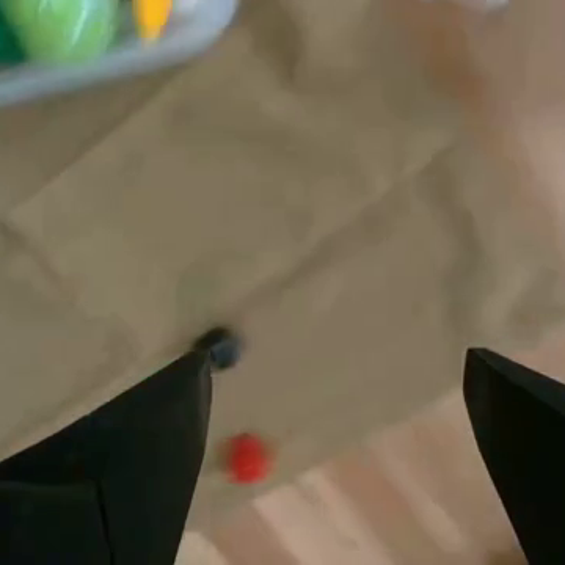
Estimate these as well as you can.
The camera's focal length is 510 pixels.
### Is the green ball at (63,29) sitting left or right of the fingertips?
My answer: left.

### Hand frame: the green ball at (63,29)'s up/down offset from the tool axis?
Jog 0.081 m up.

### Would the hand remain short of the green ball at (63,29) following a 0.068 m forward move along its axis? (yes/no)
yes

